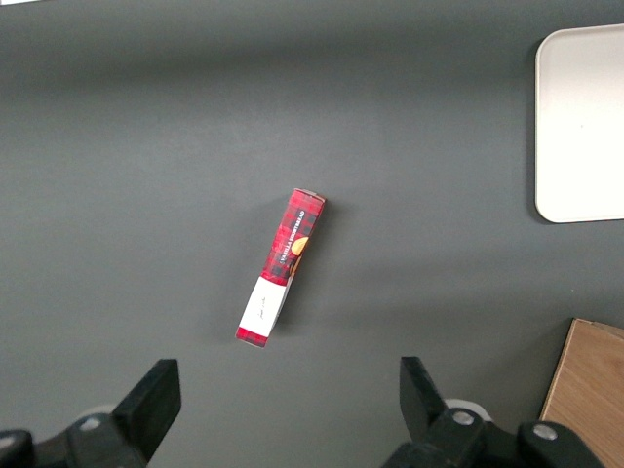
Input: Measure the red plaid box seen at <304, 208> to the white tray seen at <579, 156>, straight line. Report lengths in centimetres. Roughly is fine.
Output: 39 centimetres.
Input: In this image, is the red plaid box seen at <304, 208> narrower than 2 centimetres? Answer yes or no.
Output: No.
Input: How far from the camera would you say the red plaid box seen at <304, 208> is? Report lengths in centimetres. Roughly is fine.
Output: 47 centimetres.
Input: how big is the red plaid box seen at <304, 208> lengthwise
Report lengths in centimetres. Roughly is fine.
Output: 22 centimetres.
